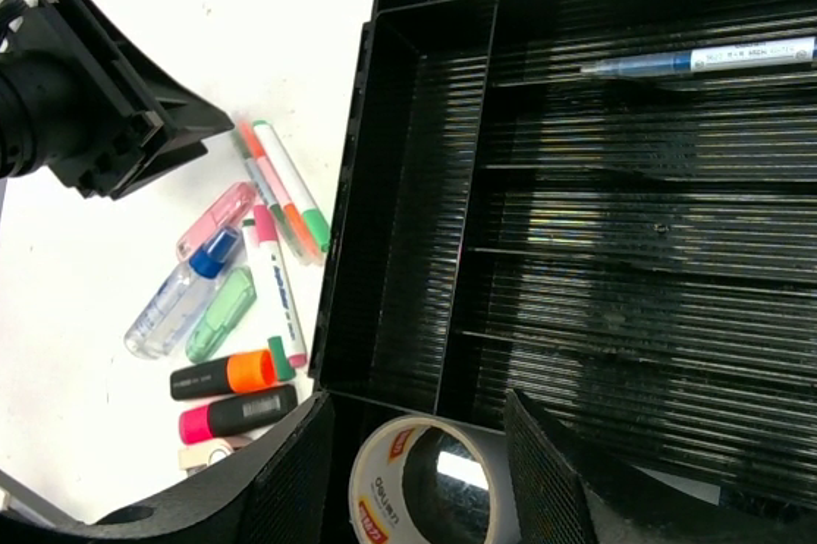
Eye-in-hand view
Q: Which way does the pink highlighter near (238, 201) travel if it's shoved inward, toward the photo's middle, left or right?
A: Right.
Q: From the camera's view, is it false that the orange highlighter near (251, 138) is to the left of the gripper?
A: No.
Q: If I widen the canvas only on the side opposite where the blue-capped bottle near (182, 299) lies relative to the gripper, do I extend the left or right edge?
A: Right.
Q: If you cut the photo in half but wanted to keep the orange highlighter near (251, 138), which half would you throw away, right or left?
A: Right.
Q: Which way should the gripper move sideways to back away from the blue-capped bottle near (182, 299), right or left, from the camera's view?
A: Right.
